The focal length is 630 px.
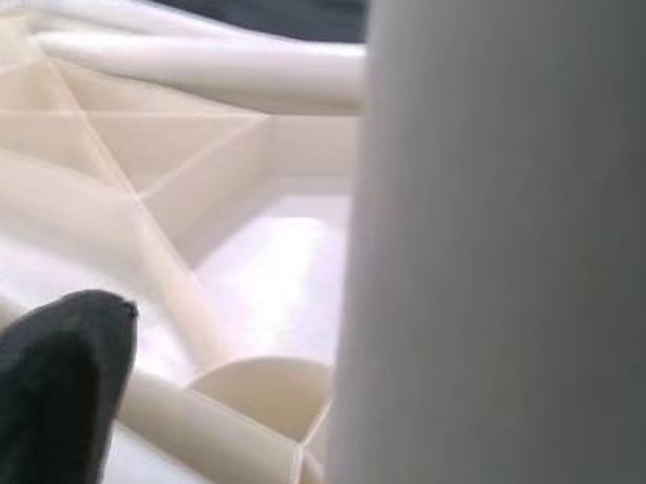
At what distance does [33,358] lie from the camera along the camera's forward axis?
66mm

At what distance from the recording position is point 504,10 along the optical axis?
0.059m

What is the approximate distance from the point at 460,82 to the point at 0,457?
0.057 m

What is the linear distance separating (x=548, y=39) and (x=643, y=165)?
0.57 inches

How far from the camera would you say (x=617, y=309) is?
0.062m

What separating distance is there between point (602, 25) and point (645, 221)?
0.018 meters

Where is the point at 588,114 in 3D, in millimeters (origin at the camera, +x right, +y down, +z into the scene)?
(24, -12, 59)

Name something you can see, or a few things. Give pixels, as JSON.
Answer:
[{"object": "leg", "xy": [558, 258]}]

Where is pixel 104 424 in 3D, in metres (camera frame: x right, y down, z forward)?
(-0.028, 0.023, 0.078)

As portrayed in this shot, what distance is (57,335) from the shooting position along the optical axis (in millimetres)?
70

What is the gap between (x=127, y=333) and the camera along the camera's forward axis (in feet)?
0.265

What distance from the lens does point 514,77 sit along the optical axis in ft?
0.197

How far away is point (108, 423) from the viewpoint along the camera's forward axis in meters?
0.080

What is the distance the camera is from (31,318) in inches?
3.06
